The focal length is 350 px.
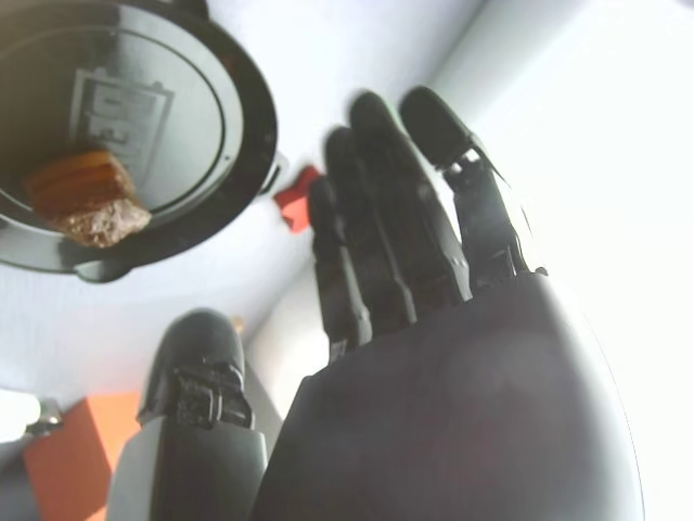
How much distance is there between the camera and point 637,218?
9.54 inches

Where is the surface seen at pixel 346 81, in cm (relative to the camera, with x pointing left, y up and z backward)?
(1.3, 11.9, -22.2)

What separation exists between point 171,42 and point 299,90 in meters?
0.076

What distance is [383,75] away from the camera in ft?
0.773

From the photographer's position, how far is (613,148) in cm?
23.5

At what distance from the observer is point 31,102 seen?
0.135 meters

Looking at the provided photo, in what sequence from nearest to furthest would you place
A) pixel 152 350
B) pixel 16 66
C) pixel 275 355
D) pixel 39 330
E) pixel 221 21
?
pixel 16 66 → pixel 221 21 → pixel 39 330 → pixel 152 350 → pixel 275 355

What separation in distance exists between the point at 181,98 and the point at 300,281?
243 millimetres

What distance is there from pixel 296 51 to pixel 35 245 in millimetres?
169

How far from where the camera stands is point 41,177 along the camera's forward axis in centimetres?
15.2

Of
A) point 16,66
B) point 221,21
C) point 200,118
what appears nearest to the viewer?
point 16,66

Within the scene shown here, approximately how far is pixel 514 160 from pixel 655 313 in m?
0.152

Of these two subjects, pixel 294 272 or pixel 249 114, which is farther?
pixel 294 272

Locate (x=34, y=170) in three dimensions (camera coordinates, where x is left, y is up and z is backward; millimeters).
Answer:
(150, 45, -154)

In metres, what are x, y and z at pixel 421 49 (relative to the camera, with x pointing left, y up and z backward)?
(-0.037, 0.150, -0.237)

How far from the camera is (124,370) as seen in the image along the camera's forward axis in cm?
34.3

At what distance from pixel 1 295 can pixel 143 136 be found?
130 mm

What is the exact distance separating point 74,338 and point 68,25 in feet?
0.749

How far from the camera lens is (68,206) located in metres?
0.149

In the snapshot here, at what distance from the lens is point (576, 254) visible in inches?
10.55

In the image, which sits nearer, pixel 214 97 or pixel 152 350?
pixel 214 97

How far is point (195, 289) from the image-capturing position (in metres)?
0.301

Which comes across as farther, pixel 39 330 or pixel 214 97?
pixel 39 330
